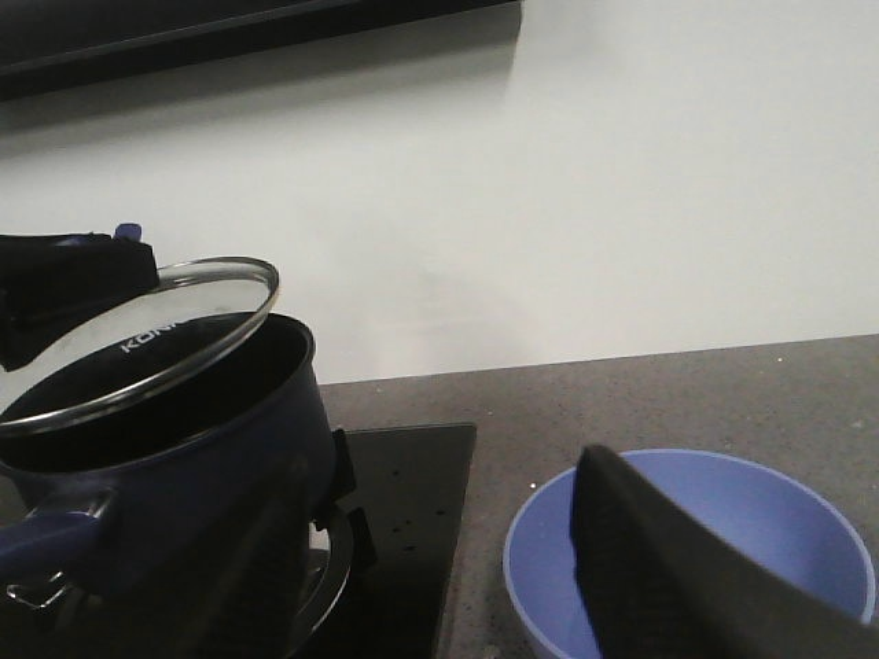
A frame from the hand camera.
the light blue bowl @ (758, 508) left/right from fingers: right by 0.16 m
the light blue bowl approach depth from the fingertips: 0.18 m
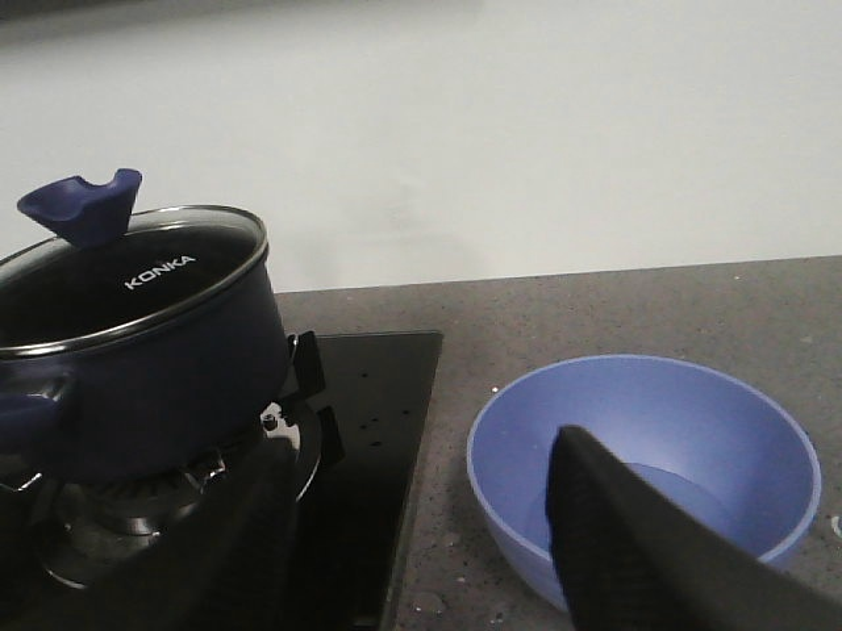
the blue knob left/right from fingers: left by 0.17 m
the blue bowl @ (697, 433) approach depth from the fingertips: 0.19 m
